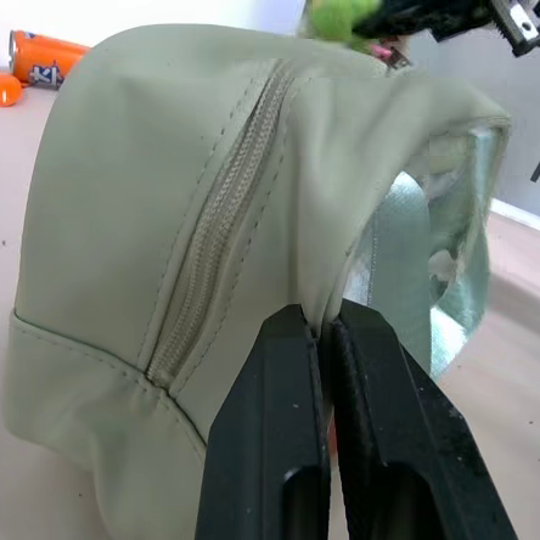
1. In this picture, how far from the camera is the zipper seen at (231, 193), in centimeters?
11.2cm.
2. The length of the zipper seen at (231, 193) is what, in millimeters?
It's 88mm long.
